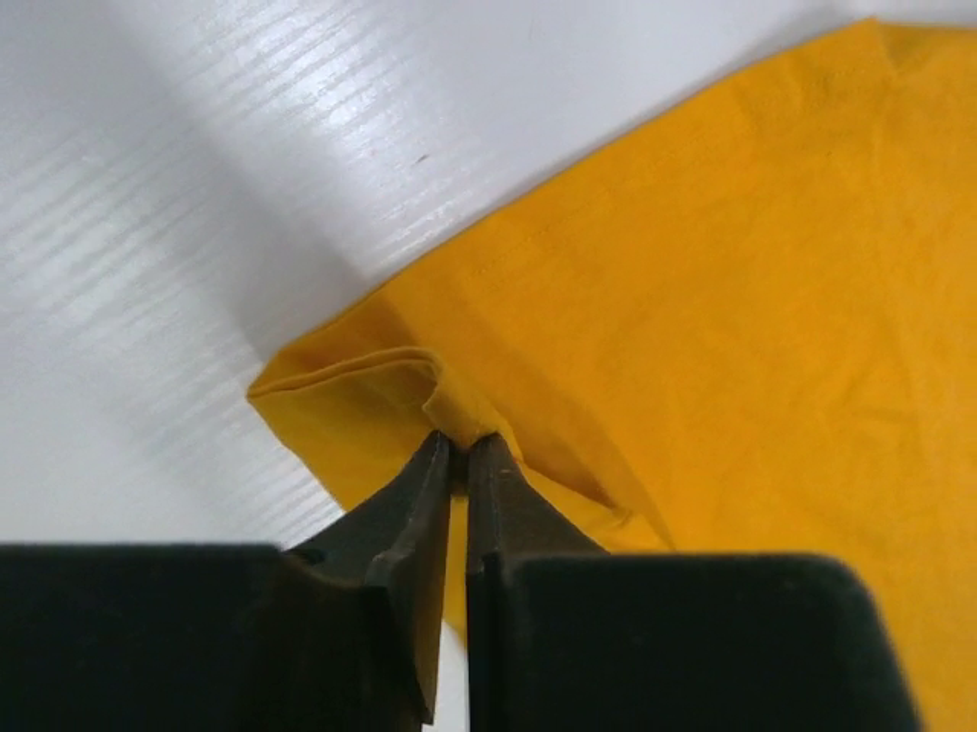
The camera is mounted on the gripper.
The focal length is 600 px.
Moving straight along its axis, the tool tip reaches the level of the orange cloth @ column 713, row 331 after 8 cm.
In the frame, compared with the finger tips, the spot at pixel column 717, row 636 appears lower.
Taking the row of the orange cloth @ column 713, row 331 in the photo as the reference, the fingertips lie below it.
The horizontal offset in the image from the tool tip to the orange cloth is 9 cm to the right.
